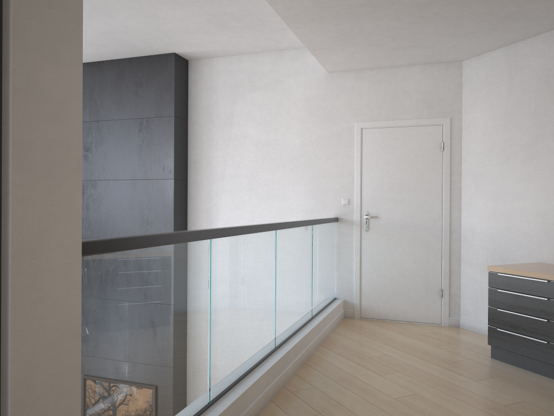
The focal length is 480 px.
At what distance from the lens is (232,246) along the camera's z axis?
8.83 feet

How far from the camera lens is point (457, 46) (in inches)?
174

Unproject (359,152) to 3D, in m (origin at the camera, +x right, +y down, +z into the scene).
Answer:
(0.89, -0.60, 5.20)

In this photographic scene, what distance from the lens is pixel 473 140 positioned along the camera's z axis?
4.74 metres

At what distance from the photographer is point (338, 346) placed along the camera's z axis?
4180 mm

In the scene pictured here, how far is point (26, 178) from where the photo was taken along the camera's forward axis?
4.09 feet

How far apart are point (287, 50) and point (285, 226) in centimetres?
275

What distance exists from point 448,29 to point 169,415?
360 cm

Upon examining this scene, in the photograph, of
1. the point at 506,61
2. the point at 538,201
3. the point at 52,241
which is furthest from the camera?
the point at 506,61

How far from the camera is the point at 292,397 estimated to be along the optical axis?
3059 millimetres

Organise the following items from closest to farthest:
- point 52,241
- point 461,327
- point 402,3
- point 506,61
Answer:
point 52,241 → point 402,3 → point 506,61 → point 461,327

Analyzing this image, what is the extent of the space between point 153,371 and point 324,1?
2767 millimetres

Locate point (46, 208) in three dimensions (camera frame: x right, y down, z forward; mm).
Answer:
(-630, 2, 1309)

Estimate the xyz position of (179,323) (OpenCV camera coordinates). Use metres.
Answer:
(-0.44, 0.52, 2.16)

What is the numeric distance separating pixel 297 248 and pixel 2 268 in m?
2.82

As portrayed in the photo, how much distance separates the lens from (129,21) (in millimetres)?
4674

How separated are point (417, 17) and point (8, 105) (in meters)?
3.35

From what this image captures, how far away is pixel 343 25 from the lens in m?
3.92

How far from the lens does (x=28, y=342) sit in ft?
4.13

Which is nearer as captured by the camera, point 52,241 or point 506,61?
point 52,241

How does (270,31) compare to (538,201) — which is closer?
(538,201)

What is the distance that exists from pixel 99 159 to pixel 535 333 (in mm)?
4989
